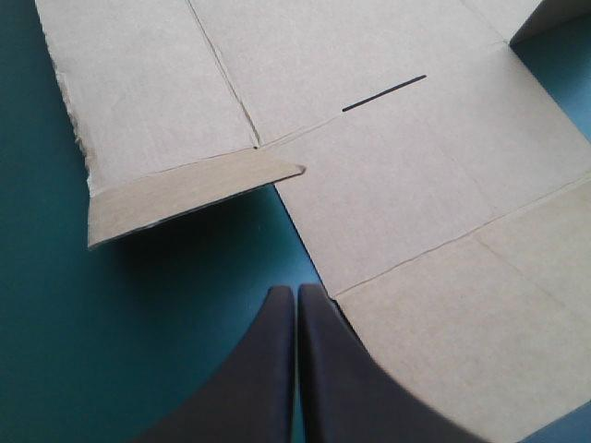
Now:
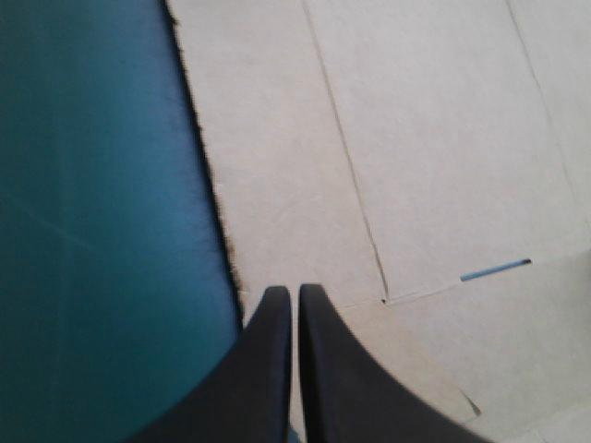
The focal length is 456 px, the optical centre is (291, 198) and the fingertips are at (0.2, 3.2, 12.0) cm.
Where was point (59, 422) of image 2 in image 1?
out of view
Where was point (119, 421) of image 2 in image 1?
out of view
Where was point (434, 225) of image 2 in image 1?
[306, 72]
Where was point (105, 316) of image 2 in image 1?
out of view
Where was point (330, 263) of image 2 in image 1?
[187, 122]
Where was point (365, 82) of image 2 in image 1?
out of view
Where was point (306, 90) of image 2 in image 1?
out of view
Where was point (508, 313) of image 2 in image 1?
[407, 129]
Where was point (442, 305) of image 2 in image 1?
[323, 137]
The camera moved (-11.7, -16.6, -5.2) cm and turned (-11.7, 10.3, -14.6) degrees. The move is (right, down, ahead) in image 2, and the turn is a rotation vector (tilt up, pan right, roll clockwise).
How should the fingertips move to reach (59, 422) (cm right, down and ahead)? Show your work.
Same point in image 1: out of view, so can't triangulate
Estimated depth ≈ 24.7 cm
Right of the camera ≈ -12.4 cm
Down from the camera ≈ 12.0 cm
Offset = (right, down, depth) - fingertips = (-12.4, 12.0, 24.7) - (0.2, 3.2, 12.0) = (-12.6, 8.8, 12.7) cm
If I closed now, would that point be between the fingertips? no
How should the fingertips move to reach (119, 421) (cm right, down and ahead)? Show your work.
Same point in image 1: out of view, so can't triangulate
Estimated depth ≈ 25.5 cm
Right of the camera ≈ -9.5 cm
Down from the camera ≈ 12.3 cm
Offset = (right, down, depth) - fingertips = (-9.5, 12.3, 25.5) - (0.2, 3.2, 12.0) = (-9.7, 9.1, 13.5) cm
If I closed now, would that point be between the fingertips? no
